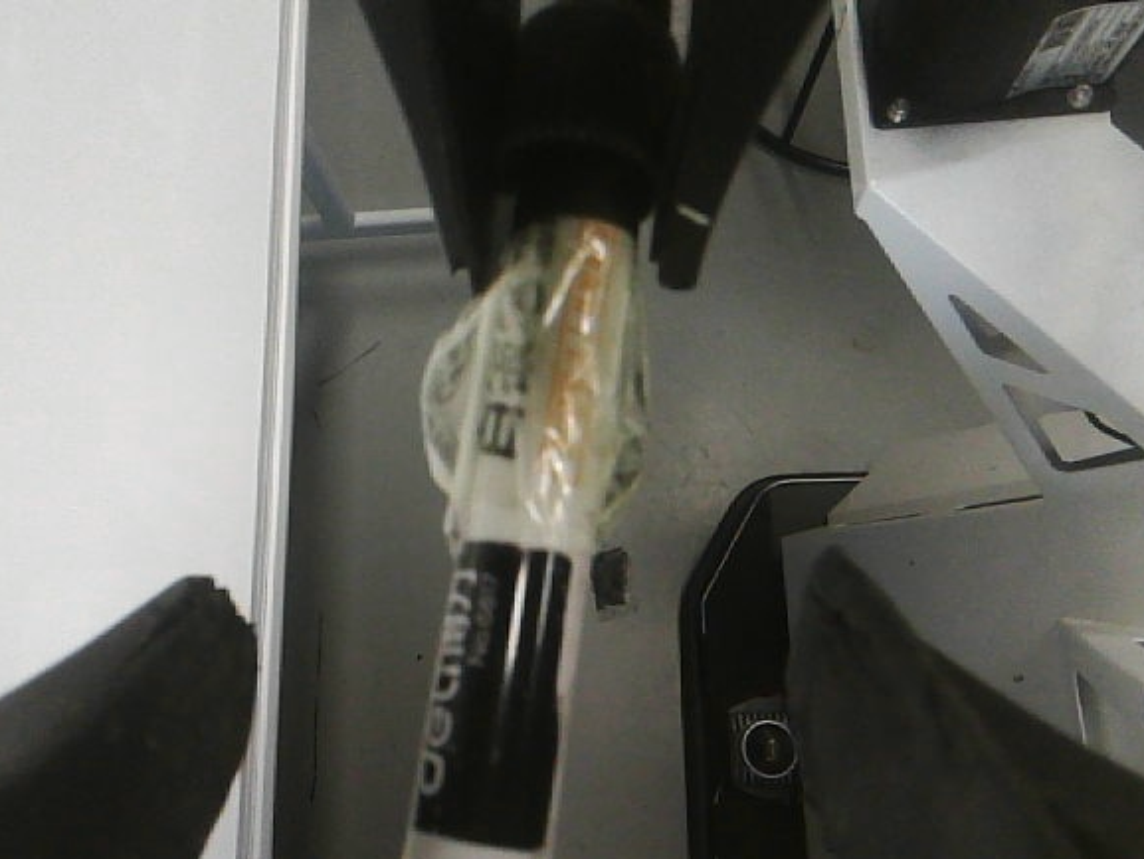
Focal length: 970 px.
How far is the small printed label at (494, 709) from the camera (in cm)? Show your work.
Physical span ≈ 2.9 cm
Opposite edges: (476, 841), (518, 549)
Apparent span = √((518 - 476)² + (841 - 549)²) = 295 px
Depth = focal length · physical span / apparent span = 970 · 2.9 / 295 = 9.5 cm
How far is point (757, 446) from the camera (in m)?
1.129
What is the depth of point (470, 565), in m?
0.105
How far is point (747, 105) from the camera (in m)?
0.100
